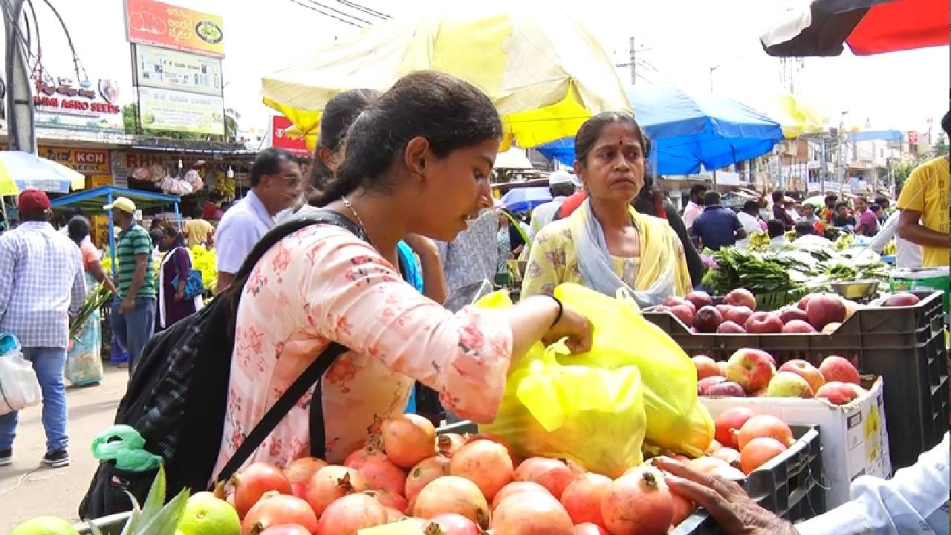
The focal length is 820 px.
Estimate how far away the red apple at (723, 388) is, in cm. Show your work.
Edges: (701, 391), (745, 391)
True span ≈ 12.6 cm
Span in the image = 745 - 701 = 44 px
Depth = focal length · true span / span in the image = 820 · 12.6 / 44 = 234.8 cm
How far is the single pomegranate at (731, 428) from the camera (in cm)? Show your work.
Edges: (741, 406), (722, 445)
True span ≈ 11.2 cm
Span in the image = √((741 - 722)² + (445 - 406)²) = 43 px
Depth = focal length · true span / span in the image = 820 · 11.2 / 43 = 213.6 cm
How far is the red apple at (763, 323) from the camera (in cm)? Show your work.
Edges: (744, 324), (783, 324)
True span ≈ 14.1 cm
Span in the image = 783 - 744 = 39 px
Depth = focal length · true span / span in the image = 820 · 14.1 / 39 = 296.5 cm
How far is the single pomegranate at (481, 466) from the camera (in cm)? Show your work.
Edges: (459, 447), (510, 482)
True span ≈ 11.9 cm
Span in the image = √((510 - 459)² + (482 - 447)²) = 62 px
Depth = focal length · true span / span in the image = 820 · 11.9 / 62 = 157.4 cm
